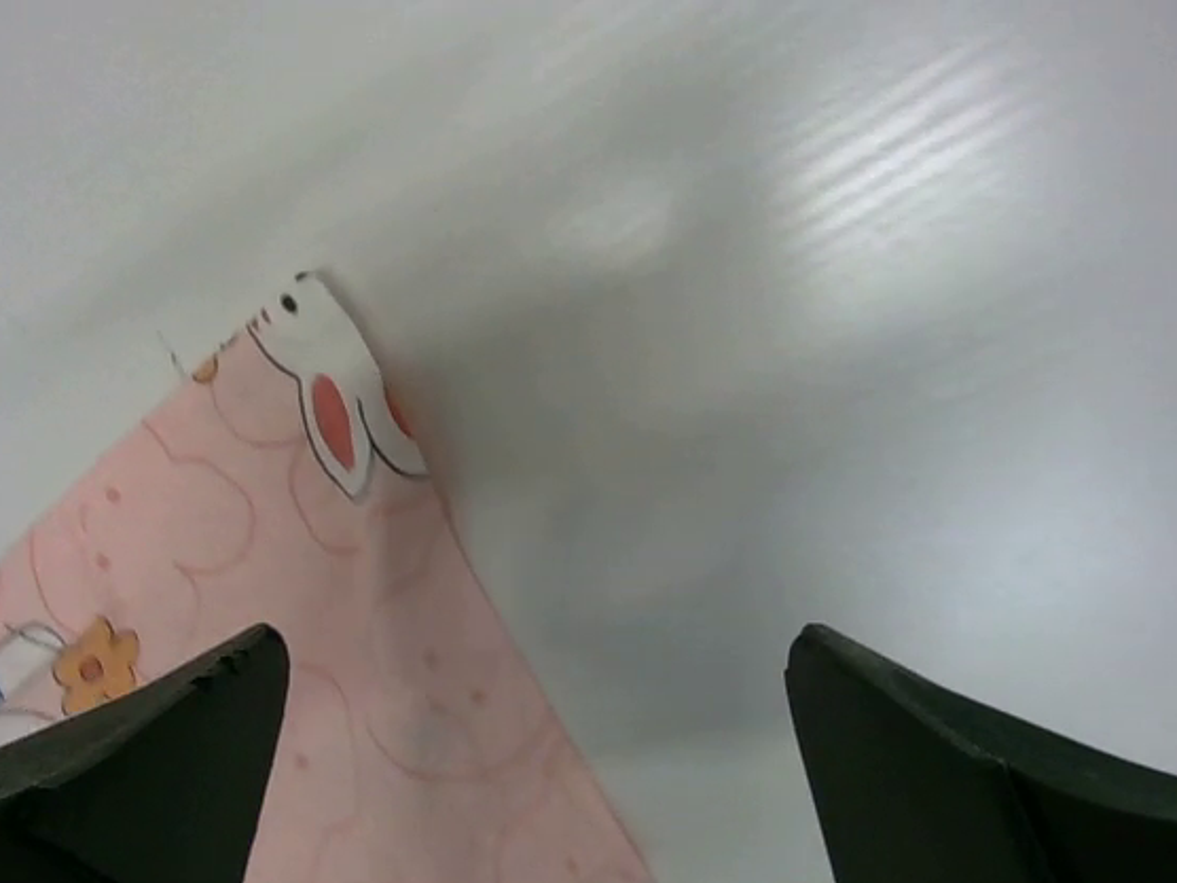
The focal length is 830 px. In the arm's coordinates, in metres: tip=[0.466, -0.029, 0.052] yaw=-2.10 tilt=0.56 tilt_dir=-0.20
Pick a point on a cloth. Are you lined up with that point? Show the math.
Cloth: pixel (443, 867)
Spot straight below the gripper: (586, 530)
Gap right in the image ≈ -0.042 m
Gap up in the image ≈ -0.112 m
Image right, in the arm's axes = (cos(yaw), sin(yaw)) = (cos(-2.10), sin(-2.10)) = (-0.505, -0.863)
Image up, in the arm's axes = (-sin(yaw), cos(yaw)) = (0.863, -0.505)
Move = gap right × image right + gap up × image up = -0.042 × (-0.505, -0.863) + (-0.112) × (0.863, -0.505) = (-0.075, 0.093) m
New position = tip + move = (0.466, -0.029) + (-0.075, 0.093) = (0.391, 0.064) m
Distance to move = √((-0.075)² + 0.093²) = 0.119 m
Lined up (within 0.02 m)? 0.119 ≥ 0.02, so no
